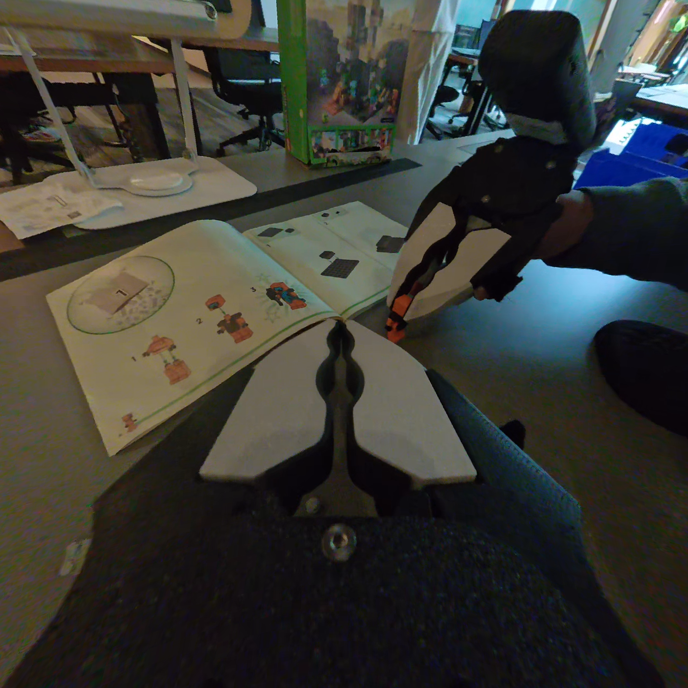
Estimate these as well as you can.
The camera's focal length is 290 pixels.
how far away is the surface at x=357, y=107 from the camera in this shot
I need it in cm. 48.5 cm
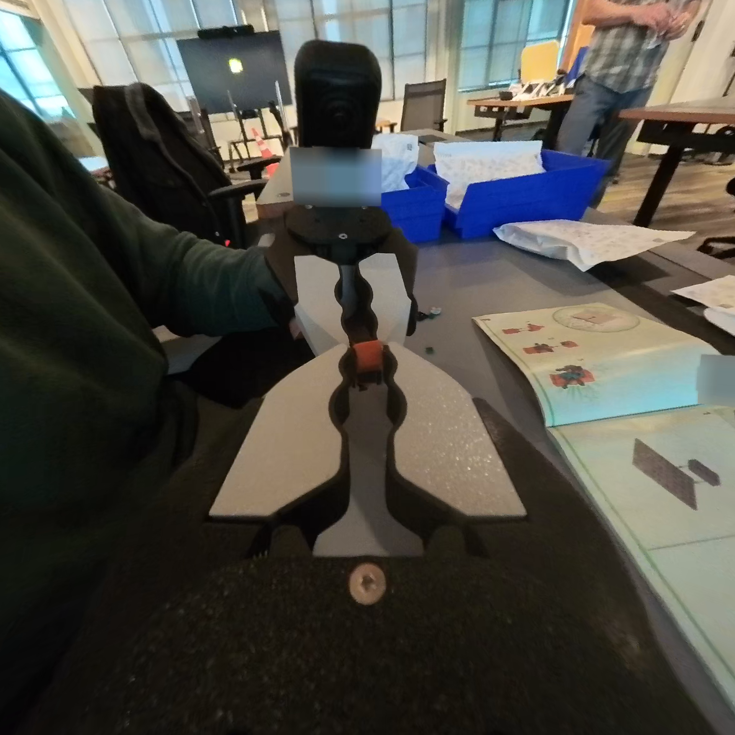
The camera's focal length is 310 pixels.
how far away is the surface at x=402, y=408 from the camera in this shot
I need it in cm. 9.3 cm
